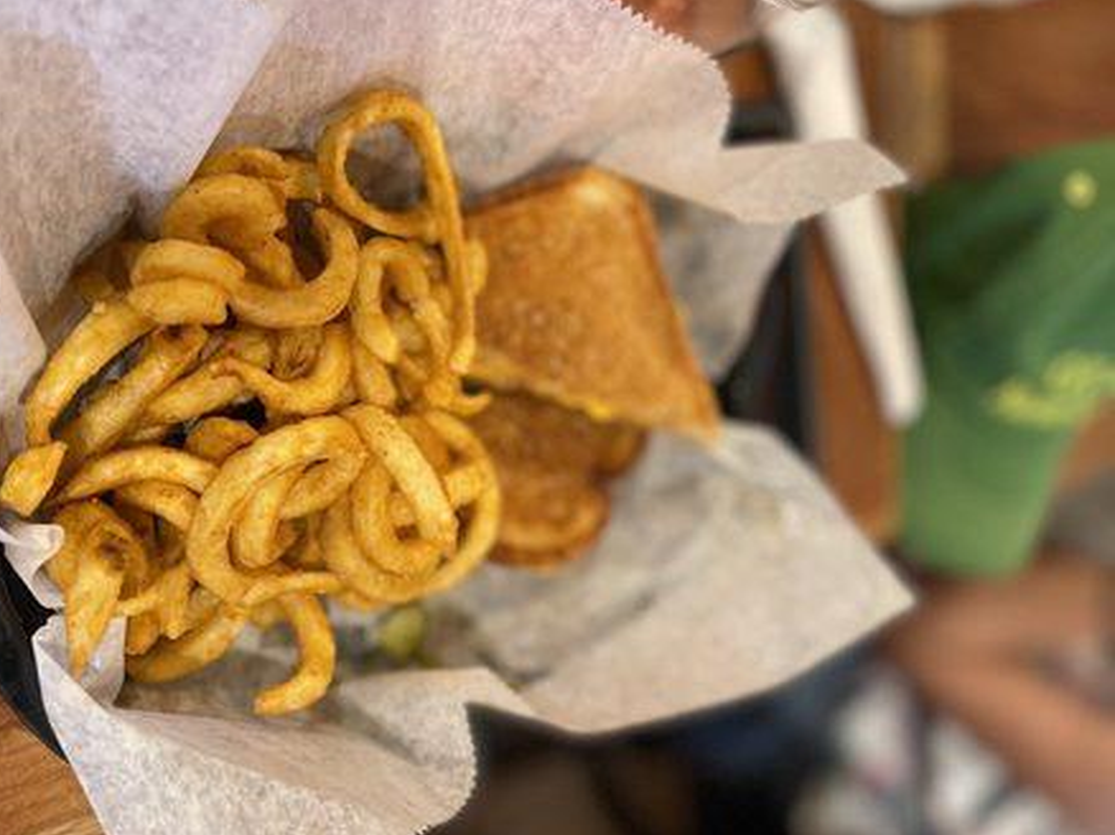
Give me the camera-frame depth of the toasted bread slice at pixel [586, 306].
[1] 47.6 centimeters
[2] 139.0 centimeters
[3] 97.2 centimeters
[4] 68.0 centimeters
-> 4
